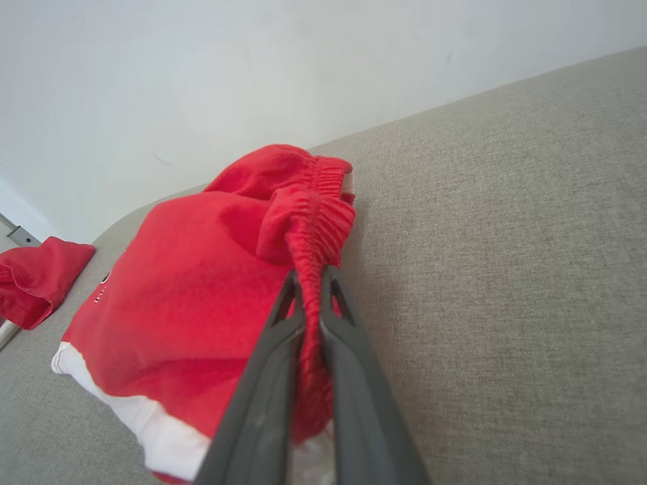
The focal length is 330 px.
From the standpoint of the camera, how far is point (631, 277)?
12.0 centimetres

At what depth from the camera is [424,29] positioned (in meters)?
0.433

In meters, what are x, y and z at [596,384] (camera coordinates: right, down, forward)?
(0.090, 0.047, 0.102)

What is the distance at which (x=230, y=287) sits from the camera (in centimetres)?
14.9

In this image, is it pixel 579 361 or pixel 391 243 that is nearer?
pixel 579 361

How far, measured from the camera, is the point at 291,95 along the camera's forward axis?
53.7cm

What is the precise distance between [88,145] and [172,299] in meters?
0.741

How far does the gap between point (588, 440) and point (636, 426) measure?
0.047 ft

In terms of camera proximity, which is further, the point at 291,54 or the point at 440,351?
the point at 291,54

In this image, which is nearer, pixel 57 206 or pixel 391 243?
pixel 391 243

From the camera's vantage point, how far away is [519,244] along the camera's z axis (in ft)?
0.503

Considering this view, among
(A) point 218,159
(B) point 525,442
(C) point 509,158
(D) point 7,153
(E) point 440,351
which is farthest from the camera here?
(D) point 7,153

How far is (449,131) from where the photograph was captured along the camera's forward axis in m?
0.270

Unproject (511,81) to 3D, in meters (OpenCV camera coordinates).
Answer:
(0.244, -0.210, 0.439)

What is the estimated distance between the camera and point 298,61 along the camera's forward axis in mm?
503

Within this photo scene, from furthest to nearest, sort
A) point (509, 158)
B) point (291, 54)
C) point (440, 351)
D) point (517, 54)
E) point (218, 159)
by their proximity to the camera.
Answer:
point (218, 159) → point (291, 54) → point (517, 54) → point (509, 158) → point (440, 351)

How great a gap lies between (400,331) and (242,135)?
54.0 centimetres

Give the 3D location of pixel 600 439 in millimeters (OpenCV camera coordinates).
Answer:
(85, 60, 92)

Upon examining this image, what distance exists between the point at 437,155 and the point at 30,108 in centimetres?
84.7

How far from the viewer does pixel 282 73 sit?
0.519 m

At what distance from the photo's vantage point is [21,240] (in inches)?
35.08

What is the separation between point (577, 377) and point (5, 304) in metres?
0.489

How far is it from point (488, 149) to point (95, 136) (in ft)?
2.502
